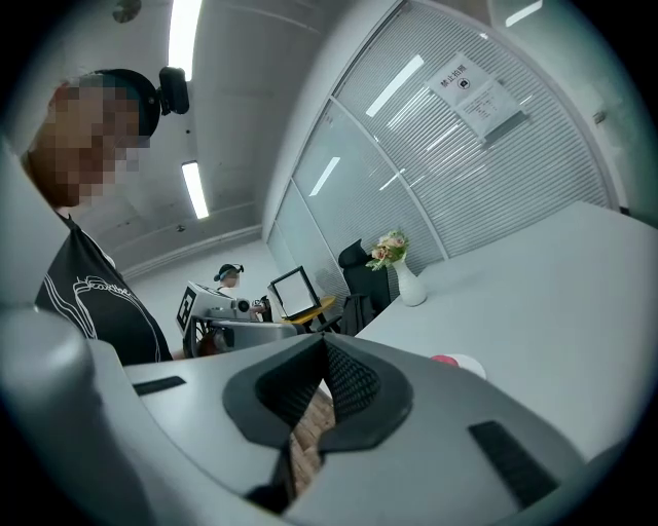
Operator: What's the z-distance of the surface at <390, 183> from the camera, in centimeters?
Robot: 102.9 centimeters
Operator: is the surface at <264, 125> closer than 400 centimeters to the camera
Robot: yes
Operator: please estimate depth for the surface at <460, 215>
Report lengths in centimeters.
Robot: 74.4 centimeters
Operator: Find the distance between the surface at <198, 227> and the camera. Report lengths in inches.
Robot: 125.0 inches
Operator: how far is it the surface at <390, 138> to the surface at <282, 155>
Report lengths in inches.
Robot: 64.7 inches
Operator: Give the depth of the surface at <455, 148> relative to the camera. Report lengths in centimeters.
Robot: 61.6 centimeters
